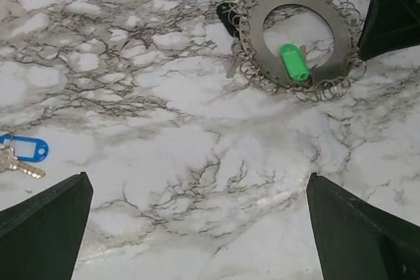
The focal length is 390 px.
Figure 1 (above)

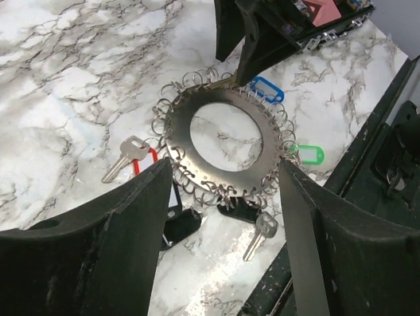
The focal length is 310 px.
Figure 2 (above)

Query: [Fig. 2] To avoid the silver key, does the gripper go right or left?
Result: right
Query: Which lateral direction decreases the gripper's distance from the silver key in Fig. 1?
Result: left
